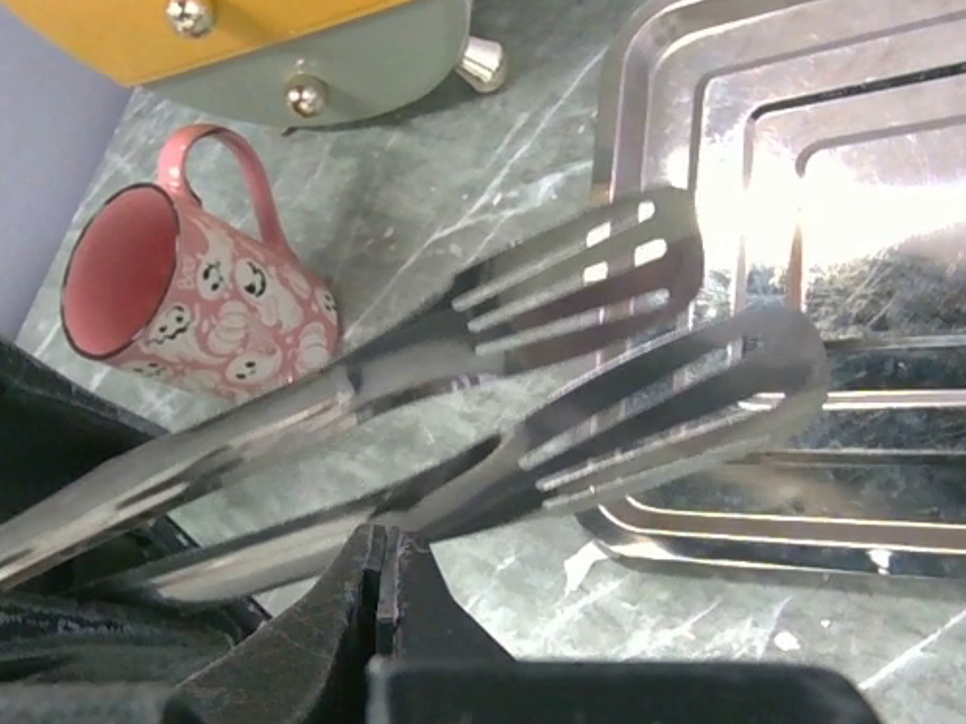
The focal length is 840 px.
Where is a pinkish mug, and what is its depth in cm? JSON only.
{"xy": [194, 302], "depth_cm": 38.0}
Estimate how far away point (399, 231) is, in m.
0.457
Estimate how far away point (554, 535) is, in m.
0.370
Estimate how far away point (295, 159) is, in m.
0.518
